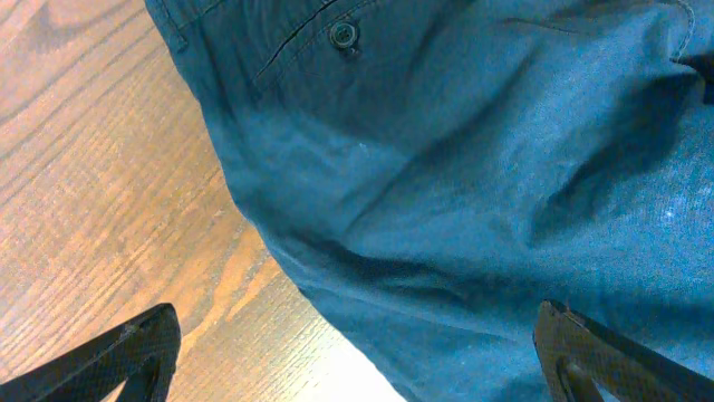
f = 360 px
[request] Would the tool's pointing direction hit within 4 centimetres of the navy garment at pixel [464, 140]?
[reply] nope
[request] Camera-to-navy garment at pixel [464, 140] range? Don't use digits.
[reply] eighteen centimetres
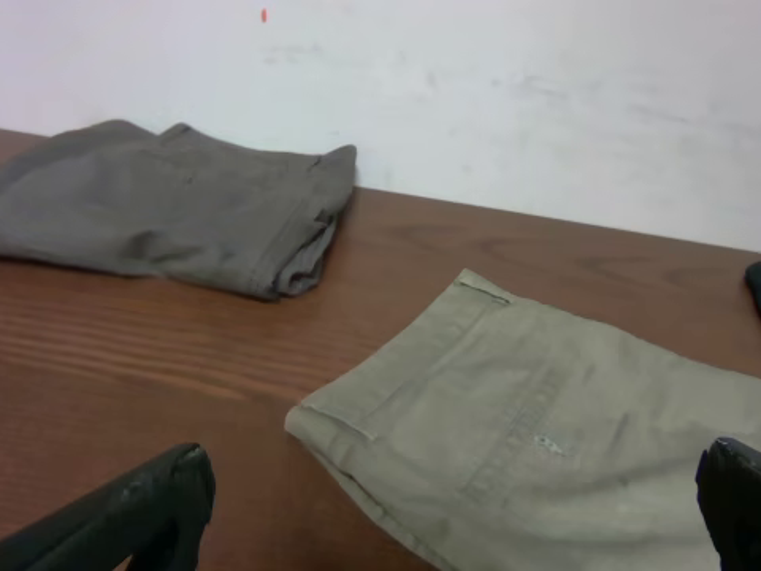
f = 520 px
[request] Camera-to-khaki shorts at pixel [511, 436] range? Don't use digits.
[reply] thirty-two centimetres
